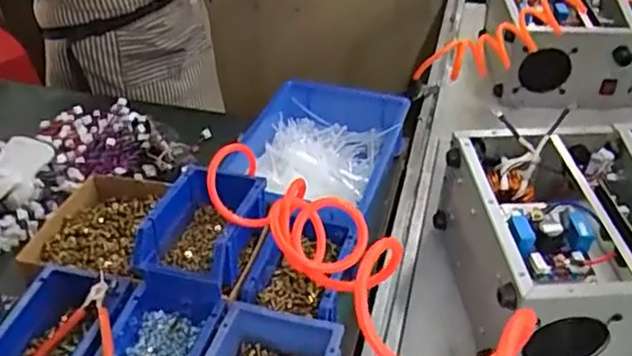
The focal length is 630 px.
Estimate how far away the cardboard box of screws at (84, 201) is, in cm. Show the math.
Edges: (21, 274), (166, 182)
Physical size ≈ 21.9 cm
Size in pixels = √((166 - 21)² + (274 - 182)²) = 172 px
Distance = focal length × physical size / size in pixels = 630 × 21.9 / 172 = 80.2 cm
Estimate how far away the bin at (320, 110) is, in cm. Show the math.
Edges: (240, 138), (388, 206)
Physical size ≈ 23.8 cm
Size in pixels = √((388 - 240)² + (206 - 138)²) = 163 px
Distance = focal length × physical size / size in pixels = 630 × 23.8 / 163 = 92.0 cm
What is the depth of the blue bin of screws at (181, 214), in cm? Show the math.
Edges: (221, 172), (187, 275)
Physical size ≈ 12.6 cm
Size in pixels = √((221 - 187)² + (275 - 172)²) = 108 px
Distance = focal length × physical size / size in pixels = 630 × 12.6 / 108 = 73.5 cm
